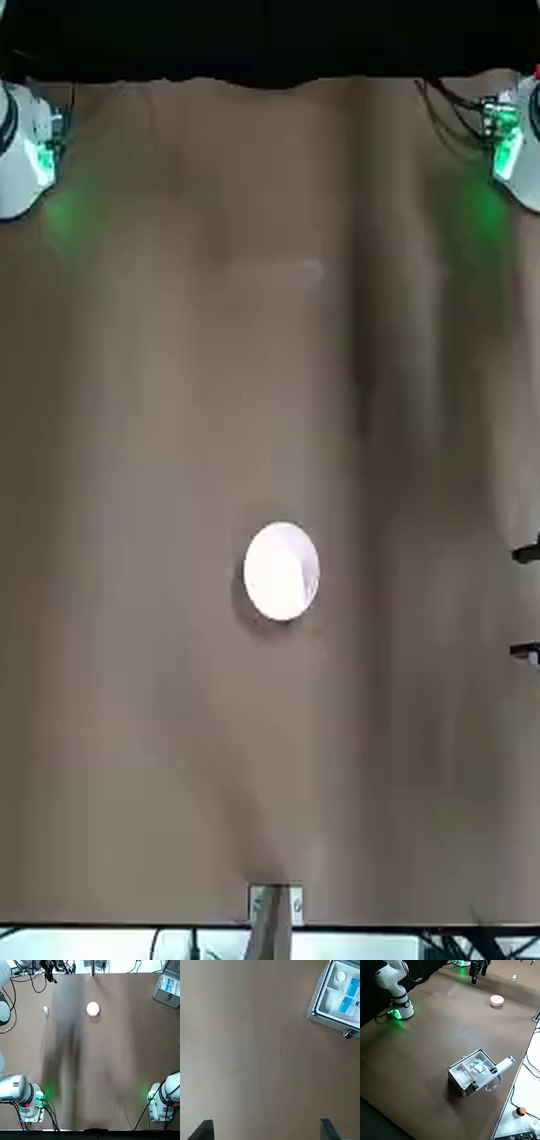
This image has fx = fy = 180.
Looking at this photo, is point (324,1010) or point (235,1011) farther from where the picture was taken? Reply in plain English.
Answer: Between point (324,1010) and point (235,1011), the greater distance from the camera belongs to point (235,1011).
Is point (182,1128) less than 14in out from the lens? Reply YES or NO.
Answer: NO
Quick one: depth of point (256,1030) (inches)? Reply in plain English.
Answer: The z-distance from the camera to point (256,1030) is 23.9in.
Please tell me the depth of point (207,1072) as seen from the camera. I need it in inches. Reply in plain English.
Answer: Along the camera's viewing axis, point (207,1072) is 24.7in out.
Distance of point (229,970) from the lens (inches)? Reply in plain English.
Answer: From where the picture was taken, point (229,970) is about 23.4in away.
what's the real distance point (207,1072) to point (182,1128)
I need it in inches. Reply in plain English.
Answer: Straight-line distance, point (207,1072) to point (182,1128): 8.9in.
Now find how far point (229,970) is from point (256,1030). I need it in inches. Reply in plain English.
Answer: The vector from point (256,1030) to point (229,970) has a length of 8.2in.
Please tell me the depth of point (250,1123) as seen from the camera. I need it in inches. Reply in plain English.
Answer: From the viewpoint of this photo, point (250,1123) is 24.9in away.
